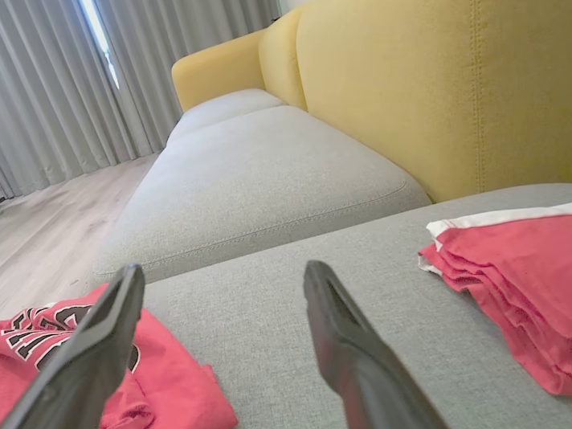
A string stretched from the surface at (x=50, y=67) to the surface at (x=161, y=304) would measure 366.3 centimetres.
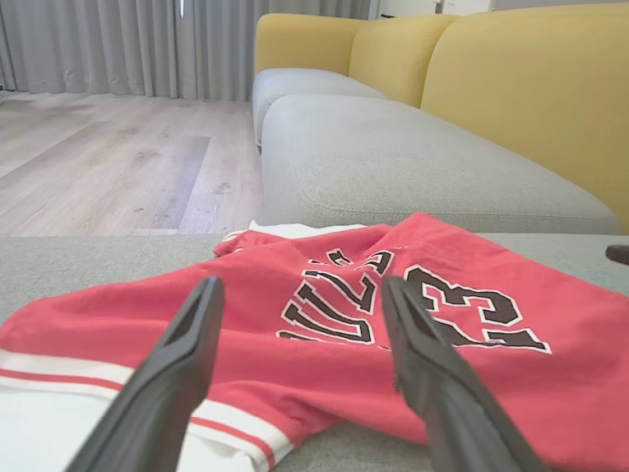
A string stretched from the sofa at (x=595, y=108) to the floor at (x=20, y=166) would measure 190.2 centimetres.
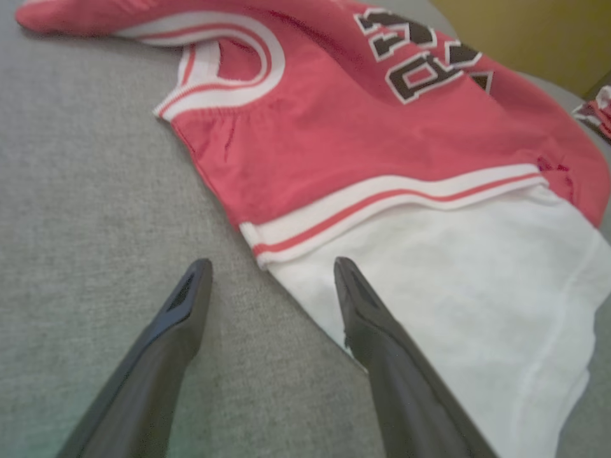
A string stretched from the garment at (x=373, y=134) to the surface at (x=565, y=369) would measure 12.8 centimetres.
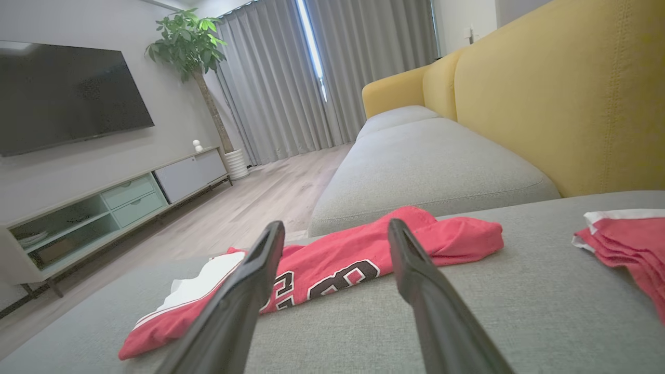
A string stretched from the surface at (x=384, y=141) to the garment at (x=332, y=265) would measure 88.2 centimetres.
